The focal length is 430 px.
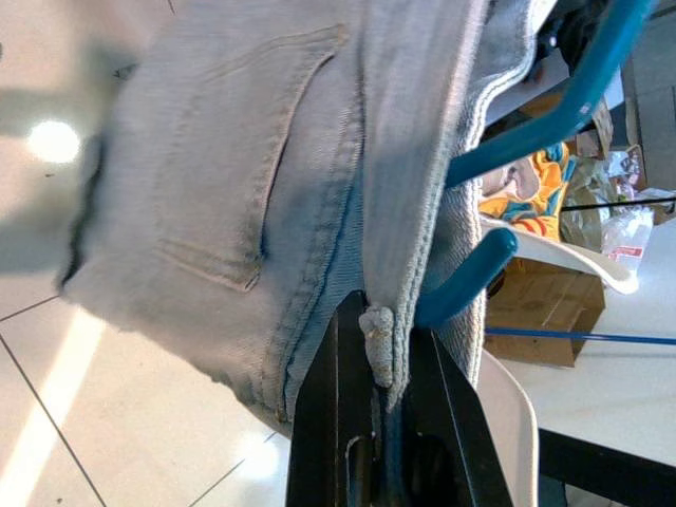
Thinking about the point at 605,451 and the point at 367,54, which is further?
the point at 605,451

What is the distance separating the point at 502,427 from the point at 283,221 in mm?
543

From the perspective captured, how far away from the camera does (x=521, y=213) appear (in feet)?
2.388

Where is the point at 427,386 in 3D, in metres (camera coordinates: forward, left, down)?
(0.074, -0.015, 0.024)

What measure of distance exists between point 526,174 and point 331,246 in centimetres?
71.0

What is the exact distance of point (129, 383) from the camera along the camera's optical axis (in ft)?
2.718

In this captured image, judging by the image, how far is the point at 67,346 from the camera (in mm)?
769

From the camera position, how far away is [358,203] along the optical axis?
0.388ft

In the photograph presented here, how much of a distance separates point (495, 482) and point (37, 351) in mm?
890

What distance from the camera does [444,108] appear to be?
0.299 ft

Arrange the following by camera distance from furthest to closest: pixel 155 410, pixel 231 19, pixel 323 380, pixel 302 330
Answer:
pixel 155 410 > pixel 231 19 > pixel 302 330 > pixel 323 380

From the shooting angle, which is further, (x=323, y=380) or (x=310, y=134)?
(x=310, y=134)

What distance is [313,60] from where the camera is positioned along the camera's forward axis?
0.502 feet

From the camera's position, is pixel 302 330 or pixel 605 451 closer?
pixel 302 330

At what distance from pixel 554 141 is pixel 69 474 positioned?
958 mm

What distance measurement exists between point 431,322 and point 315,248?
1.92 inches

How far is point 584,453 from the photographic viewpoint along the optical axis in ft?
3.493

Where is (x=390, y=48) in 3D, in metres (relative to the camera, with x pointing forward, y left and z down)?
(0.122, -0.015, -0.057)

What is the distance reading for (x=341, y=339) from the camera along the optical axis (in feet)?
0.266

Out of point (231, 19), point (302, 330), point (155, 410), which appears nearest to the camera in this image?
point (302, 330)

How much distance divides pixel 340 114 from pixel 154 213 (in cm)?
13.4

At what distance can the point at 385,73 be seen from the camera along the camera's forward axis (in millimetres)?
119

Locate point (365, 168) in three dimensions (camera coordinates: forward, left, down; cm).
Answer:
(11.1, -0.7, -2.0)
